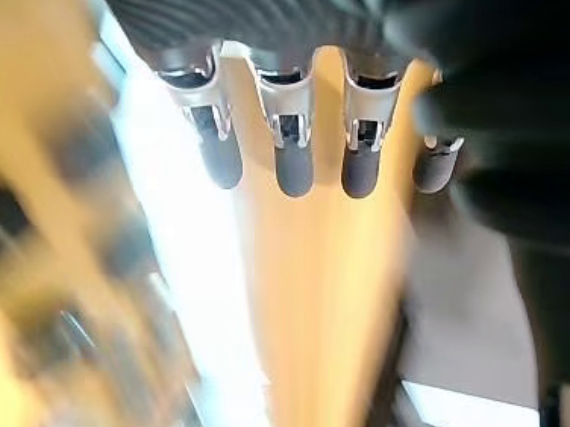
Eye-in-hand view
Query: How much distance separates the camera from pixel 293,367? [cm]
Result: 26.9 cm
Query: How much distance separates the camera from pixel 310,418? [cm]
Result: 29.8 cm
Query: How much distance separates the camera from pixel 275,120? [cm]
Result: 14.9 cm
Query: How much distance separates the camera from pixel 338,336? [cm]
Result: 26.6 cm
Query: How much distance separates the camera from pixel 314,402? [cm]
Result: 28.9 cm
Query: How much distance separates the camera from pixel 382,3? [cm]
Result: 7.5 cm
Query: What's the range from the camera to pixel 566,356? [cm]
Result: 6.1 cm
